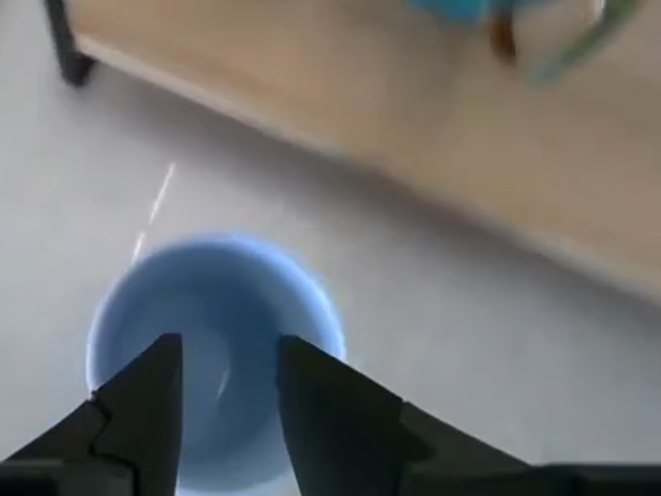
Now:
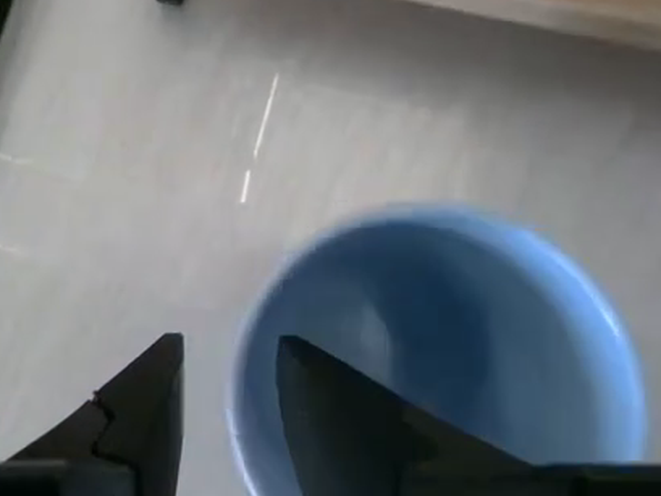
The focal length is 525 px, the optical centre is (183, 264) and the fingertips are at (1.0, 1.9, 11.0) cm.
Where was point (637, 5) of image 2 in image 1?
[381, 156]
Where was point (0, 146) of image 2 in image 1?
out of view
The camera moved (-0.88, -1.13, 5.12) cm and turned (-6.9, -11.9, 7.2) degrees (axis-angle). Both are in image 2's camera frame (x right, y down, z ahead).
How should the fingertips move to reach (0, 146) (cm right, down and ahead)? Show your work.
Same point in image 1: out of view, so can't triangulate
Estimated depth ≈ 25.5 cm
Right of the camera = (x - centre x) · depth / focal length = (0 - 183) · 25.5 / 525 = -8.9 cm
Down from the camera = (y - centre y) · depth / focal length = (146 - 264) · 25.5 / 525 = -5.7 cm
From the fingertips = (right, down, depth) - fingertips = (-8.9, -5.7, 25.5) - (1.0, 1.9, 11.0) = (-9.9, -7.6, 14.5) cm
Would closing now pinch that exact spot? no
